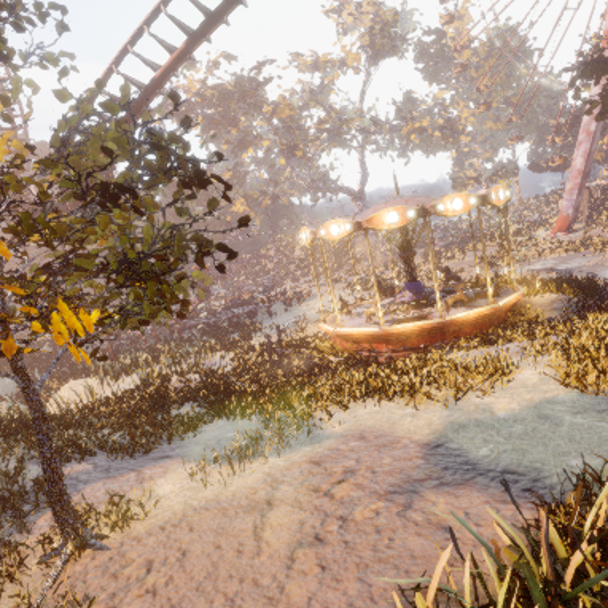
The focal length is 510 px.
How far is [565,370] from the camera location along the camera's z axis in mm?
9996

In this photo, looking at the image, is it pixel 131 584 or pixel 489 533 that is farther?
pixel 131 584

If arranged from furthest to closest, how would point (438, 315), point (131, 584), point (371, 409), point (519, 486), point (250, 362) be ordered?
point (250, 362) → point (438, 315) → point (371, 409) → point (519, 486) → point (131, 584)

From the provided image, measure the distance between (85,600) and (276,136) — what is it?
65531 mm

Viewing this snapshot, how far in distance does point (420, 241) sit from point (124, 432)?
58252mm

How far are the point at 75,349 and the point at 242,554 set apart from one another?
344cm

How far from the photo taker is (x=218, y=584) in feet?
18.5

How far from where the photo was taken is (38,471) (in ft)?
31.8

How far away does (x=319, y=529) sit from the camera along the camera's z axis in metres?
6.31

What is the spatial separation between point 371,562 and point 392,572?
11.5 inches

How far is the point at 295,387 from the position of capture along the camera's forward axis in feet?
40.2

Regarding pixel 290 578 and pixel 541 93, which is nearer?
pixel 290 578

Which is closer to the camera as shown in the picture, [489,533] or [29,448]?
[489,533]

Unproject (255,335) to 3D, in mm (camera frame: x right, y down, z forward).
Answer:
(-2542, 1707, 26825)

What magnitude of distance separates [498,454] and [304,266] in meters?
55.9

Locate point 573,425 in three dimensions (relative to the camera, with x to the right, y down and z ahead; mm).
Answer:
(4117, 1873, 7615)

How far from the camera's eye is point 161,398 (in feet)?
53.4

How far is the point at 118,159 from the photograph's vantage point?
737 cm

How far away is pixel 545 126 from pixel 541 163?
220 inches

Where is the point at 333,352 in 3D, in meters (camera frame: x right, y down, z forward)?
(1.12, 1.88, 19.08)

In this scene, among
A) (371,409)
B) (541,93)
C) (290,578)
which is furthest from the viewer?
(541,93)

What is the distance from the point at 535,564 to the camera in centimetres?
416

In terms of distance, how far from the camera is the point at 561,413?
8128mm
